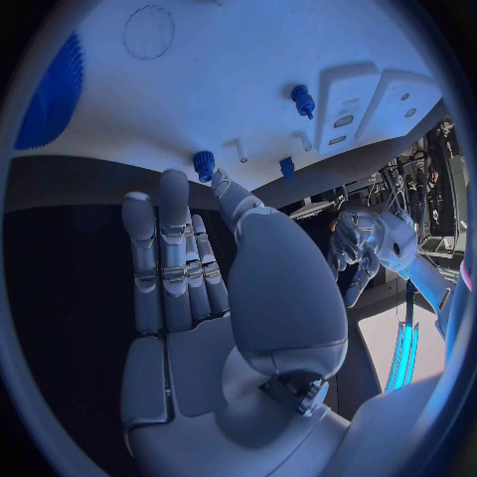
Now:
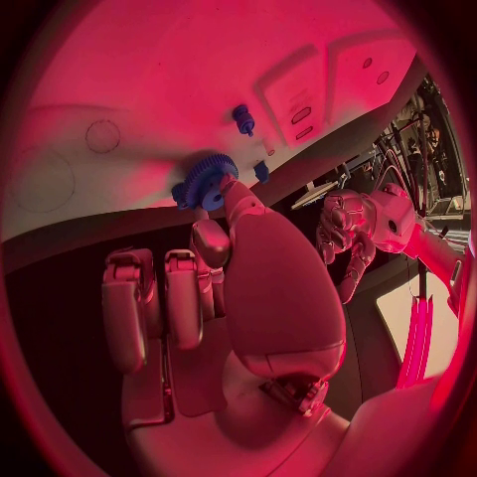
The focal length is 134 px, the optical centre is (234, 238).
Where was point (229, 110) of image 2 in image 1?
[291, 85]
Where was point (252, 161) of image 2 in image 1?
[281, 154]
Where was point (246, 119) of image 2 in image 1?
[308, 101]
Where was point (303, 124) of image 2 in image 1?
[340, 131]
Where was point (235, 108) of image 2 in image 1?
[297, 86]
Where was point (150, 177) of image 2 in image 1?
[178, 127]
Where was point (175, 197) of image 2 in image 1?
[197, 166]
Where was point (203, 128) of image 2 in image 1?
[260, 91]
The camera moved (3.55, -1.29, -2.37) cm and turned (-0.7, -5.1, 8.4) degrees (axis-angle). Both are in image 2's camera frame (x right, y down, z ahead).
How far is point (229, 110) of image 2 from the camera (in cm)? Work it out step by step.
Same point in image 1: (291, 85)
Lens distortion: too large to triangulate
Depth ≈ 8.3 cm
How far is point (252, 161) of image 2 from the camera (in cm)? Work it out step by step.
Same point in image 1: (281, 154)
Lens distortion: too large to triangulate
Depth ≈ 17.1 cm
